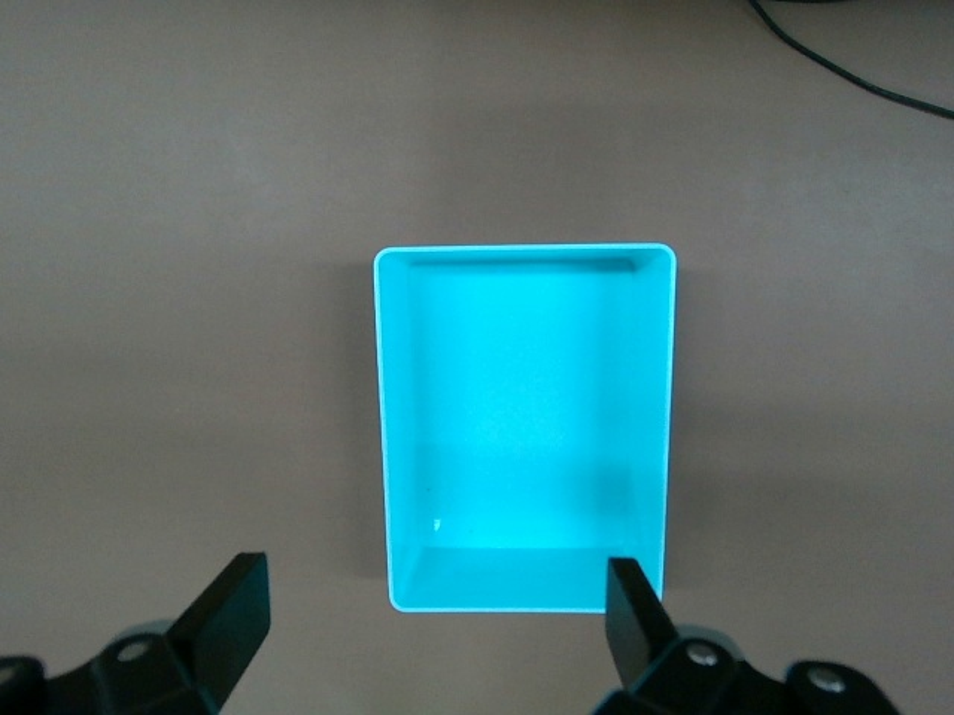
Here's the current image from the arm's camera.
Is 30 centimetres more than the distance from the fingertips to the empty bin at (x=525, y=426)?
nope

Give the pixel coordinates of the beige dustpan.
not in this picture

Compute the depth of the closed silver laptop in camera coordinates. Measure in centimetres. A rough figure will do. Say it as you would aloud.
not in this picture

